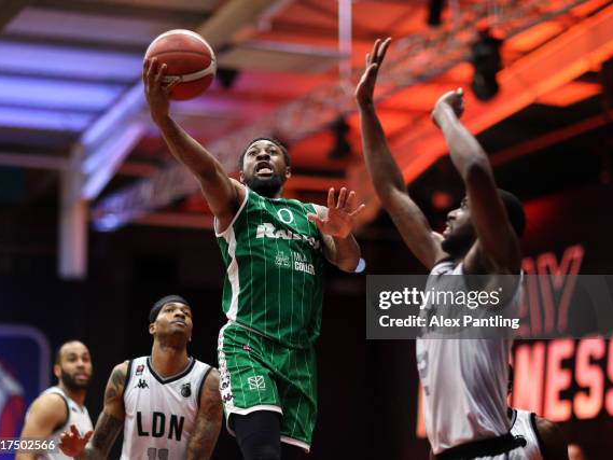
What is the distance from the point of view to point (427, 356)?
4004 millimetres

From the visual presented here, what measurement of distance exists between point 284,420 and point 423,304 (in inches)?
42.7

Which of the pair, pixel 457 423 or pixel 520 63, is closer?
pixel 457 423

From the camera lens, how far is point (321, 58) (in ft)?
43.5

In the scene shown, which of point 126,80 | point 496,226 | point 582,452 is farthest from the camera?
point 126,80

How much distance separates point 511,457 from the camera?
13.0 ft

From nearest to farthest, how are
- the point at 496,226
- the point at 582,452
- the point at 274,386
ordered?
the point at 496,226, the point at 274,386, the point at 582,452

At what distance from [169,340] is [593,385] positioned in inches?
248

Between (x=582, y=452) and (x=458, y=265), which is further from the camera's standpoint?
(x=582, y=452)

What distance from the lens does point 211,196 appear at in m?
4.98

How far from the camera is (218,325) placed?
640 inches

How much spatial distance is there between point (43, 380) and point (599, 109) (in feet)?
25.4

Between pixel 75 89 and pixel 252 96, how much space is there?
2234mm

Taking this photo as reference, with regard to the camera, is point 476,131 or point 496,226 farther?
point 476,131

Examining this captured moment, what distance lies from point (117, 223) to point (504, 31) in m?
9.24

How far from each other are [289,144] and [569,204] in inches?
140

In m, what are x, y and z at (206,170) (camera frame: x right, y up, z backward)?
(-0.41, 0.24, -4.89)

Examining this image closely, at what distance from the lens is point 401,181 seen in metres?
4.34

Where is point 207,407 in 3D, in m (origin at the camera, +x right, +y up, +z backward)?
(-0.53, -0.96, -6.46)

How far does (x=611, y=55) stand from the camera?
38.8 ft

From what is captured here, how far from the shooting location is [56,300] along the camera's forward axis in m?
16.0

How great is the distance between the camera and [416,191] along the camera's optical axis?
54.7 ft

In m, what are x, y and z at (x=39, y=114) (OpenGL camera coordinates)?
(-3.59, 1.55, -16.14)
